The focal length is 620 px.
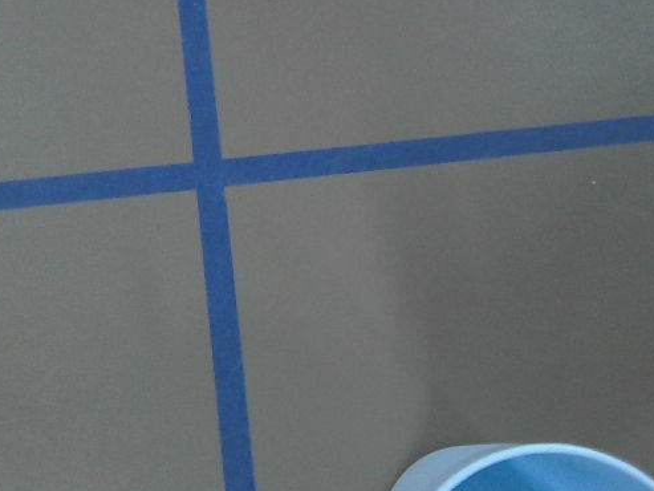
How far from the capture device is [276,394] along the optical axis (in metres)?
0.217

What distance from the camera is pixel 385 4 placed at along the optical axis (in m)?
0.237

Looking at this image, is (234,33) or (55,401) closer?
(55,401)

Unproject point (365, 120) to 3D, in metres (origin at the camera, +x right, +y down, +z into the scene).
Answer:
(0.014, -0.047, 0.231)

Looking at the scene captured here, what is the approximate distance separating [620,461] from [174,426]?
16.0 centimetres

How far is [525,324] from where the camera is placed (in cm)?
22.4

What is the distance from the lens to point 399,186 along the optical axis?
229 millimetres

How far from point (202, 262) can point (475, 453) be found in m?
0.114

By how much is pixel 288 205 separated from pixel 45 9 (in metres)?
0.115

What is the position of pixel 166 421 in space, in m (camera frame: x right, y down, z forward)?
(-0.055, 0.061, 0.213)

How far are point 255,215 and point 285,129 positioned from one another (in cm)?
3.4

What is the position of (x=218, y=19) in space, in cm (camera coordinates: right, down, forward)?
(-4.1, -8.5, 23.3)

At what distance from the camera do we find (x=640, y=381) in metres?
0.224

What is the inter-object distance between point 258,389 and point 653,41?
0.668 ft

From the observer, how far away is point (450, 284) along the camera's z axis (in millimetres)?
225

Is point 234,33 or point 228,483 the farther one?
point 234,33

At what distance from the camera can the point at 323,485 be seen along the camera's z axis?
21.3 cm

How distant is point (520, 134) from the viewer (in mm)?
234

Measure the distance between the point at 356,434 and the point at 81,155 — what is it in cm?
14.0

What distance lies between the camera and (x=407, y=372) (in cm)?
22.0
